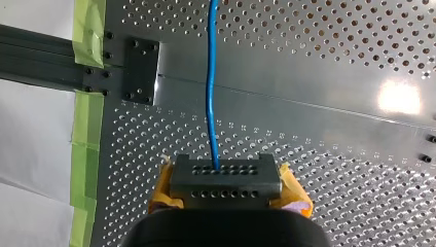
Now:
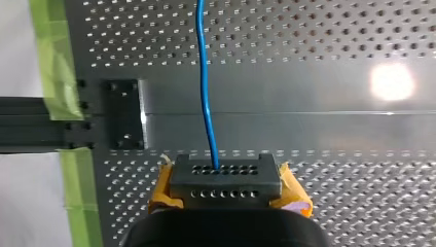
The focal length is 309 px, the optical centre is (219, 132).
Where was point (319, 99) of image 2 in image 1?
[314, 93]
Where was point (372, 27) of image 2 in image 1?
[374, 39]
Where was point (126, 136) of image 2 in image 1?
[138, 90]
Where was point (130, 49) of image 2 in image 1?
[158, 14]
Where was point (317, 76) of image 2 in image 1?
[317, 72]
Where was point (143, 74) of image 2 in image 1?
[164, 38]
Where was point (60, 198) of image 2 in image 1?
[68, 133]
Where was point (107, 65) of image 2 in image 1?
[135, 23]
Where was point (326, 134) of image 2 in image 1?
[314, 125]
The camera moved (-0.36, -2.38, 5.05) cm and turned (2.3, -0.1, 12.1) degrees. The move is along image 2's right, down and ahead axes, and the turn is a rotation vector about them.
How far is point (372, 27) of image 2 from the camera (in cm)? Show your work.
Match in image 1: (374, 39)
Lens distortion: small
With the camera's turn undone = (374, 39) rotated by (-2.3, 0.1, -12.1) degrees = (351, 22)
Shift in x = 351 − 372 = -21 px
Pixels from centre = 351 − 219 = 132 px
Depth = (focal length × move right − pixels from centre × move ahead) / shift = (309 × (-0.36) − 132 × 5.05) / (-21) = (-111.24 − 666.6) / (-21) = -777.84 / (-21) = 37.0 cm
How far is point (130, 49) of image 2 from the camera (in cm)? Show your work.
Match in image 1: (158, 14)
Lens distortion: small
With the camera's turn undone = (158, 14) rotated by (-2.3, 0.1, -12.1) degrees = (138, 43)
Shift in x = 138 − 130 = 8 px, too small to triangulate
Depth by eye ≈ 41.7 cm
